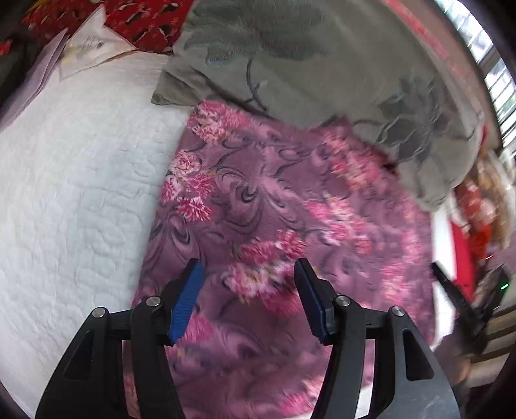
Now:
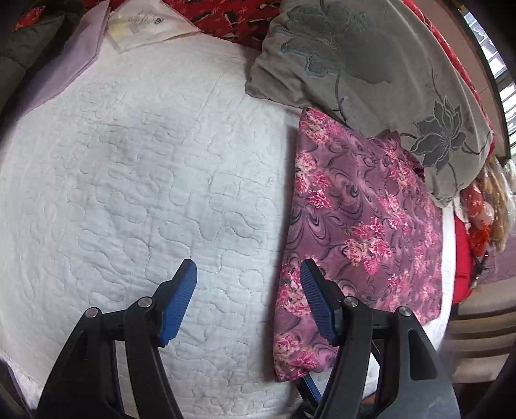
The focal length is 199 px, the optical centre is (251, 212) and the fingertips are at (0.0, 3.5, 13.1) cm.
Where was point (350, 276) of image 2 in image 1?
[238, 317]
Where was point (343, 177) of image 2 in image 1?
[234, 176]
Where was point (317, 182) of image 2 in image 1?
[196, 187]
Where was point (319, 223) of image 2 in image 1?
[190, 241]
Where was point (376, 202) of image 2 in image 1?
[297, 208]
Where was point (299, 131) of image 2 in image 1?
[186, 129]
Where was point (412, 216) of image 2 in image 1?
[379, 224]
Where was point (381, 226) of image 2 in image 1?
[299, 242]
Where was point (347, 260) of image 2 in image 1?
[231, 295]
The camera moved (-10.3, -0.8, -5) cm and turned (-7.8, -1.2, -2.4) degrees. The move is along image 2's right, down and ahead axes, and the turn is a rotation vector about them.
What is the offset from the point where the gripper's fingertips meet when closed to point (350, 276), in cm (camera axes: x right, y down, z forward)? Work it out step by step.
Match in image 1: (238, 317)
Lens distortion: too large to triangulate
Depth ≈ 15.8 cm
Right of the camera ≈ 9.0 cm
Down from the camera ≈ 5.8 cm
From the fingertips = (right, down, depth) − fingertips = (9.0, 5.8, 15.8) − (0.0, 3.5, 13.1) = (9.0, 2.3, 2.7) cm
Between the fingers? no
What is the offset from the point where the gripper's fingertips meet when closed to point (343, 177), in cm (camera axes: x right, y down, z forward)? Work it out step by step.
Match in image 1: (234, 176)
Lens distortion: too large to triangulate
Depth ≈ 19.4 cm
Right of the camera ≈ 9.9 cm
Down from the camera ≈ -3.8 cm
From the fingertips = (right, down, depth) − fingertips = (9.9, -3.8, 19.4) − (0.0, 3.5, 13.1) = (9.9, -7.3, 6.3) cm
Between the fingers? no
